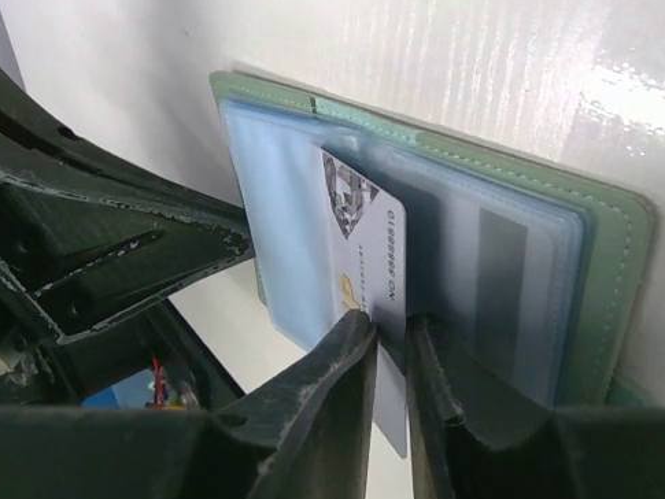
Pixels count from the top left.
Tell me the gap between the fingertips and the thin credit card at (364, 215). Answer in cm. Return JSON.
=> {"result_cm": 3.3}
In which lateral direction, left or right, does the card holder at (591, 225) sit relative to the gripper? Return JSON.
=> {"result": "right"}
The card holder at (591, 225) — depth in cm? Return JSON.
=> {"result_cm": 10.9}
